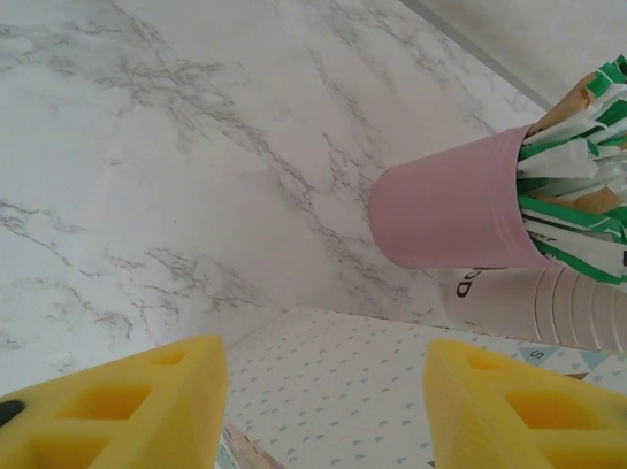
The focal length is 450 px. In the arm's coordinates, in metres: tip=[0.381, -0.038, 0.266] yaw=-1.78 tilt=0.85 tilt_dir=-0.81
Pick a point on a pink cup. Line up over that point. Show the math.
Pink cup: pixel (443, 208)
Where the gripper would land: (128, 311)
Error right in the image ≈ 0.211 m
Error up in the image ≈ 0.082 m
Image right, in the arm's axes = (cos(yaw), sin(yaw)) = (cos(-1.78), sin(-1.78)) = (-0.208, -0.978)
Image up, in the arm's axes = (-sin(yaw), cos(yaw)) = (0.978, -0.208)
Move = error right × image right + error up × image up = 0.211 × (-0.208, -0.978) + 0.082 × (0.978, -0.208) = (0.036, -0.223) m
New position = tip + move = (0.381, -0.038) + (0.036, -0.223) = (0.417, -0.261) m
Distance to move = √(0.036² + (-0.223)²) = 0.226 m
Lined up before the move (within 0.02 m)? 0.226 ≥ 0.02, so no
